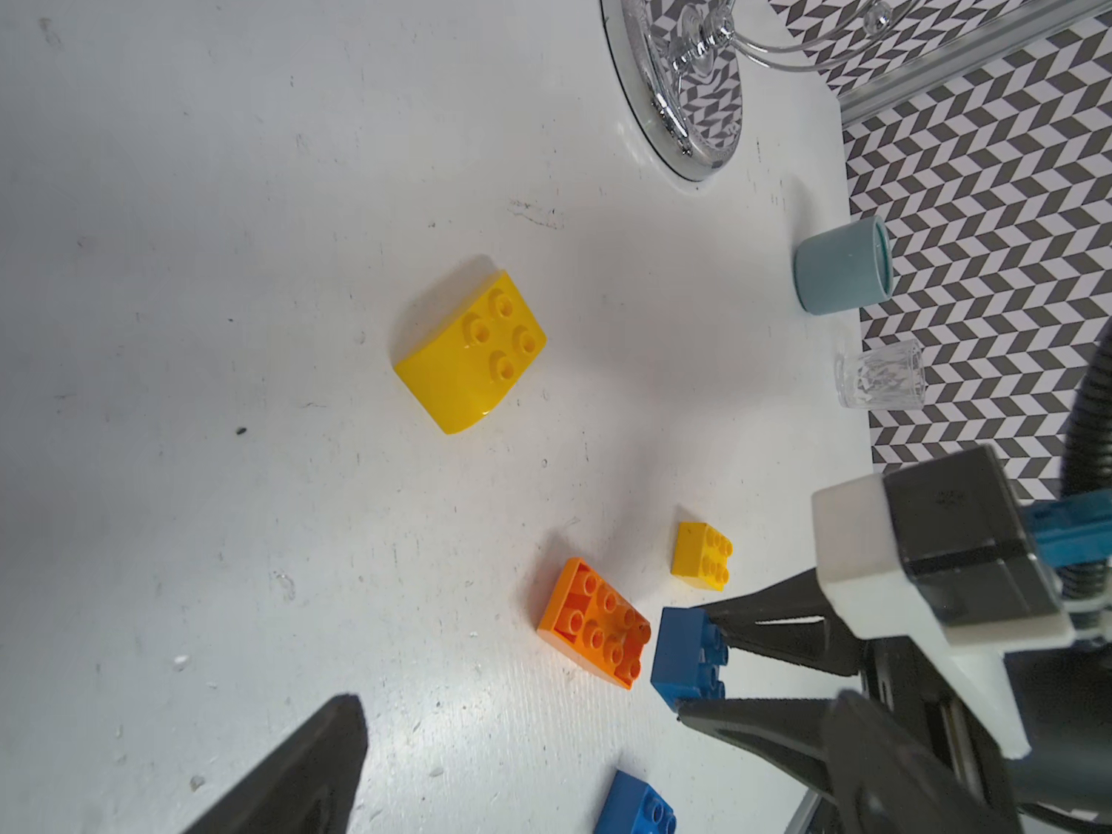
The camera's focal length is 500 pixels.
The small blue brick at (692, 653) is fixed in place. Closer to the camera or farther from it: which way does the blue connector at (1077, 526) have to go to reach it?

farther

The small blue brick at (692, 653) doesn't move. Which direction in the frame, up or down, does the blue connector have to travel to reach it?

down

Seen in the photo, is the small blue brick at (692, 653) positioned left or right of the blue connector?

left

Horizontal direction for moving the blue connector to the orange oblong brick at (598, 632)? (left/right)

left

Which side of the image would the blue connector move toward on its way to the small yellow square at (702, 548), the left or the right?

left

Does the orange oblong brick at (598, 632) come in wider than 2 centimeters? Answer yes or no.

yes

